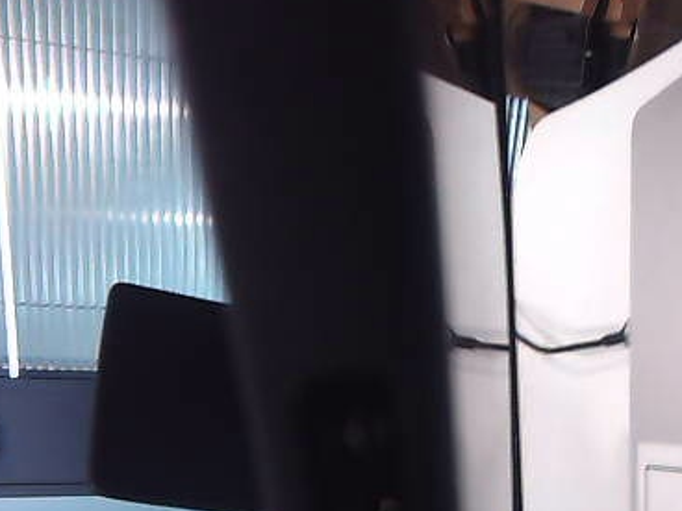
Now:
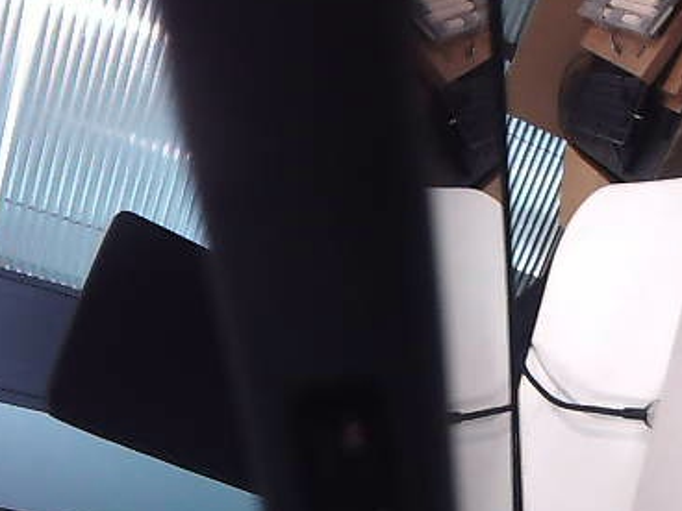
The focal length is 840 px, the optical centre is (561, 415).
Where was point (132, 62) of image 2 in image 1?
[103, 140]
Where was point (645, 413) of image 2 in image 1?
[623, 335]
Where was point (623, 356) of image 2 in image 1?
[595, 285]
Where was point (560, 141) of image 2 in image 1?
[521, 101]
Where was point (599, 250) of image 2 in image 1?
[551, 187]
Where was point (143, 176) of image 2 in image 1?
[140, 248]
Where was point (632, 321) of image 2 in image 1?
[596, 247]
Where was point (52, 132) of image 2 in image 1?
[41, 227]
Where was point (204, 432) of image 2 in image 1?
[251, 475]
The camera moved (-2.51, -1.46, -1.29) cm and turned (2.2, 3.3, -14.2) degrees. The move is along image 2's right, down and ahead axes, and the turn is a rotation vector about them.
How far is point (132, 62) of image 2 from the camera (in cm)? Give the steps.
Same point in image 1: (103, 140)
Lens distortion: small
Without the rotation = (103, 140) rotated by (-2.2, -3.3, 14.2) degrees = (126, 56)
Parallax in x = 126 - 132 = -6 px, too small to triangulate
Estimated depth ≈ 221.9 cm
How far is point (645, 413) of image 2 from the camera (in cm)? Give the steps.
Same point in image 1: (623, 335)
Lens distortion: small
Without the rotation = (623, 335) rotated by (-2.2, -3.3, 14.2) degrees = (589, 379)
Parallax in x = 589 - 645 = -56 px
Pixels from centre = 589 - 561 = 28 px
Depth = (focal length × move right - pixels from centre × move ahead) / parallax = (840 × (-2.51) - 28 × (-1.29)) / (-56) = (-2108.4 - (-36.12)) / (-56) = -2072.28 / (-56) = 37.0 cm
